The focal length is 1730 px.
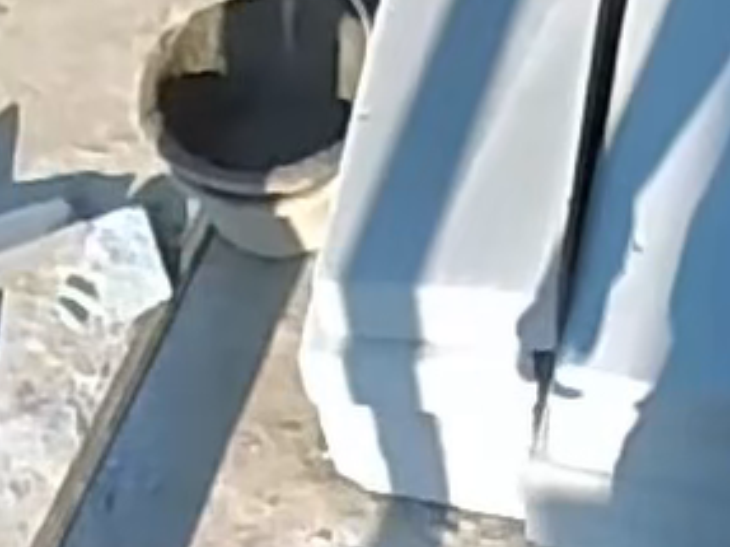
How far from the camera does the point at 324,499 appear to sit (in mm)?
1663

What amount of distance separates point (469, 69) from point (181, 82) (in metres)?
0.468

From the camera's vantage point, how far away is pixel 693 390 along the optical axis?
136.6cm

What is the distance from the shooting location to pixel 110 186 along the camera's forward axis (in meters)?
1.883

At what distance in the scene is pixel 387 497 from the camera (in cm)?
164.2

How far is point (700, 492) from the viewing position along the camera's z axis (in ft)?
4.746

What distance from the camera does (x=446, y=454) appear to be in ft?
5.037

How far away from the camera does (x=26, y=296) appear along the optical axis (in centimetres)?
182.3

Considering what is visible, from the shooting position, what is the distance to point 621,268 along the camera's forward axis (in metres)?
1.426

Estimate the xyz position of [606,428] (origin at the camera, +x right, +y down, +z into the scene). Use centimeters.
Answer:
(20.0, 12.8, 141.5)

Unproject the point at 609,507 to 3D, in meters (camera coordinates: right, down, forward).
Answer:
(0.214, 0.205, 1.504)

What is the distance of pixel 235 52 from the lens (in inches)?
72.03

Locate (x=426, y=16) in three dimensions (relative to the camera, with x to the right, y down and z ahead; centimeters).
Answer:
(5.4, -22.7, 152.4)
